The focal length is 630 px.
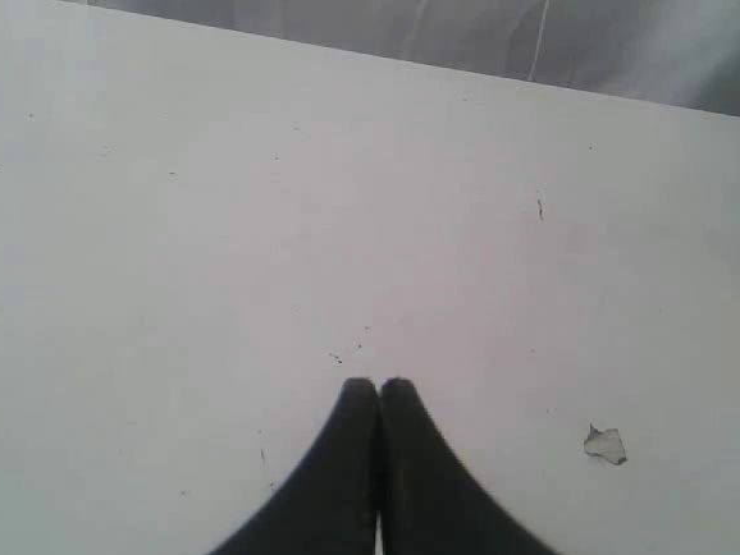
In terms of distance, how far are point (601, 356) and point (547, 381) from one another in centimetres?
4.3

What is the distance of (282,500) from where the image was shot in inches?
3.07

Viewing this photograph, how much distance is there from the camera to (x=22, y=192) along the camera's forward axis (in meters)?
0.406

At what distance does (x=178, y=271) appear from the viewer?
36.4cm

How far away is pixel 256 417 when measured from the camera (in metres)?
0.293

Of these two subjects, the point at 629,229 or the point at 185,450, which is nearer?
the point at 185,450

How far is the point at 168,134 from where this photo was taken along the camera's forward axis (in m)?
0.489

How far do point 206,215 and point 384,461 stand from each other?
1.133ft

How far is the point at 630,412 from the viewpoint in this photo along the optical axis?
32.6 centimetres

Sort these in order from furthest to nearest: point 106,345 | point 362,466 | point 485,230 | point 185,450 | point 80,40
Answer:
point 80,40, point 485,230, point 106,345, point 185,450, point 362,466

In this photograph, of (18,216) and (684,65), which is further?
(684,65)

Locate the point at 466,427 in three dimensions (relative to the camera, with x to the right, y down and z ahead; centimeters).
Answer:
(4.6, 7.2, 30.4)

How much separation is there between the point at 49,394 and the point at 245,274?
0.122 m

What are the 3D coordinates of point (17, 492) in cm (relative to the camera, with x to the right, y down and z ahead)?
(-13.7, 8.4, 25.1)

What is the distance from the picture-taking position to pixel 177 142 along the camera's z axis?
0.482 metres

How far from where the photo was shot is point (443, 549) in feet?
0.220

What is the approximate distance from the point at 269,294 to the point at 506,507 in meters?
0.169

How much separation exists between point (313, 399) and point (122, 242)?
0.163 m

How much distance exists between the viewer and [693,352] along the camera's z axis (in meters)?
0.370

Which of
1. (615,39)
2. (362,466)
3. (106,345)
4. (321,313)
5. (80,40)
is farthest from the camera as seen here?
(615,39)

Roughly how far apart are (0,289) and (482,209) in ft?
1.018

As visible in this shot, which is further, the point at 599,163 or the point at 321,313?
the point at 599,163

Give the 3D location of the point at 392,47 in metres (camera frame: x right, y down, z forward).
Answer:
(0.027, -0.278, 0.756)
